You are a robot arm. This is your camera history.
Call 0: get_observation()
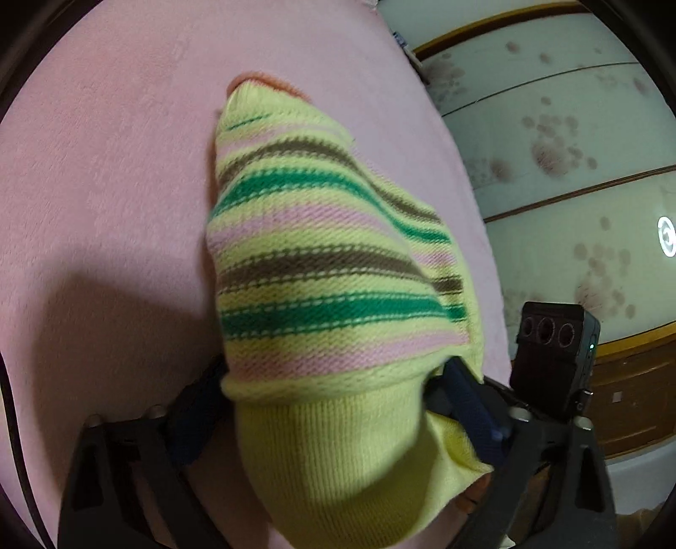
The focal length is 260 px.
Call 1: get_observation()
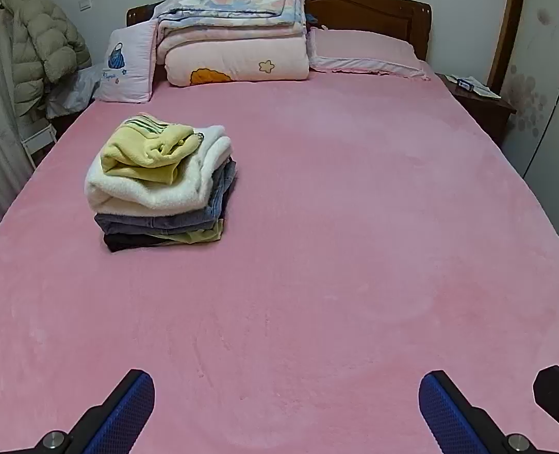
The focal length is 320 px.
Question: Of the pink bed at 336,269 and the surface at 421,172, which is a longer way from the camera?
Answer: The surface at 421,172

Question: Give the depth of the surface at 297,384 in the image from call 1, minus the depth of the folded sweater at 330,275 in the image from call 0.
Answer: 34.4 cm

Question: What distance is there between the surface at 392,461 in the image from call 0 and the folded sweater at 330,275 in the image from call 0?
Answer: Approx. 6.8 cm

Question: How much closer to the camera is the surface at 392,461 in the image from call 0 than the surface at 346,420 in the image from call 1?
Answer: 29.9 cm

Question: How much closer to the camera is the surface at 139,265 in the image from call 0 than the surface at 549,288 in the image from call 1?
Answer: 46.5 cm

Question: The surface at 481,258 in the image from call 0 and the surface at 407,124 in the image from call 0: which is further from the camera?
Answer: The surface at 481,258 in the image from call 0

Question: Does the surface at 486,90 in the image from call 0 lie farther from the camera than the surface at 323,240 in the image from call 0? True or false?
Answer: True

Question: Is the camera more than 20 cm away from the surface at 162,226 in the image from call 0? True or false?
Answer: False

